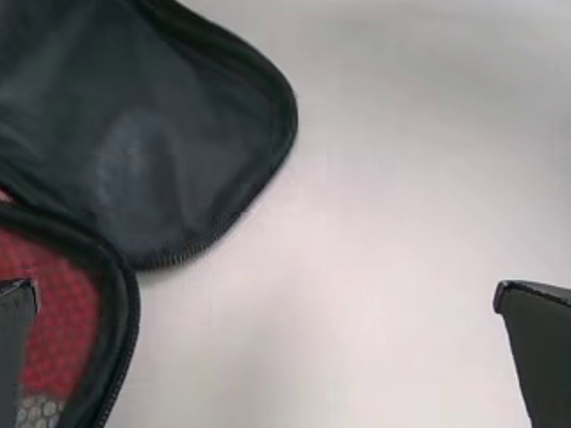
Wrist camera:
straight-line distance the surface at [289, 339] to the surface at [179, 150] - 78 millimetres
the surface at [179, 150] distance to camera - 250 millimetres
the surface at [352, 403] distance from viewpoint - 210 millimetres
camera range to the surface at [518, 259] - 249 millimetres
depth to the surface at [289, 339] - 223 millimetres
